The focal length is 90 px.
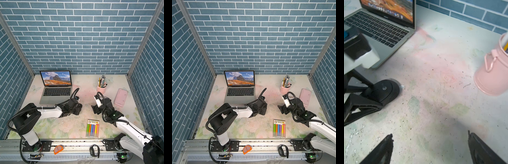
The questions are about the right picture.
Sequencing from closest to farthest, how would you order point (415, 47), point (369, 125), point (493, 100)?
1. point (369, 125)
2. point (493, 100)
3. point (415, 47)

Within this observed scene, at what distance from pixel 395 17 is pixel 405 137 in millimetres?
409

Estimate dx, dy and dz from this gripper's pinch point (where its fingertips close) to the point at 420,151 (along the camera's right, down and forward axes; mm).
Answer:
(-14, 85, 98)

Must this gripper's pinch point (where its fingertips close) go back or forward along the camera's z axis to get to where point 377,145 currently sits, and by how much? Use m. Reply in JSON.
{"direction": "back", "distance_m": 0.018}

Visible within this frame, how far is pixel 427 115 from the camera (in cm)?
22.8

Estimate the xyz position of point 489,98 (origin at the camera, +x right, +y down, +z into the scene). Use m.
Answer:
(0.175, 0.043, 0.249)

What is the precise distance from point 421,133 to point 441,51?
0.845ft

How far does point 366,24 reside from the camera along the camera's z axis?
0.39 meters

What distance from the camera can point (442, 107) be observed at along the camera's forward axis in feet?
0.78

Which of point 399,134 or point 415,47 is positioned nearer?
point 399,134

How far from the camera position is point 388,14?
1.282 feet

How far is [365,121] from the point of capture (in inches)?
8.71

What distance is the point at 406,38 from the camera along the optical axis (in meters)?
0.35

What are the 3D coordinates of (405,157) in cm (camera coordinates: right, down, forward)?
(-4.2, 14.5, 18.8)

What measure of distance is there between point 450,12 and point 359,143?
58.7 centimetres

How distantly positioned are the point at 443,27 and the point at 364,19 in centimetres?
34.3

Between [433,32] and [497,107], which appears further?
[433,32]

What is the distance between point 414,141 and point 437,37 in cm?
34.4

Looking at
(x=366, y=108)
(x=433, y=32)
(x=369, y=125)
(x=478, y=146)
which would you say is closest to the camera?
(x=478, y=146)

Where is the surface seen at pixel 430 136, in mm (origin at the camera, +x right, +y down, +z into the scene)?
(10, 115, 206)

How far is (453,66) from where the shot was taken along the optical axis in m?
0.30

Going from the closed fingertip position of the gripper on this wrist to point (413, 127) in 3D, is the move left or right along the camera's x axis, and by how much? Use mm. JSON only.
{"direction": "left", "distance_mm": 33}

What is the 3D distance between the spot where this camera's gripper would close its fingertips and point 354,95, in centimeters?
13.8

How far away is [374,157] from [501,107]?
294mm

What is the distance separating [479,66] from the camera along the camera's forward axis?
0.30 meters

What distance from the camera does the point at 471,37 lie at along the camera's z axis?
376 millimetres
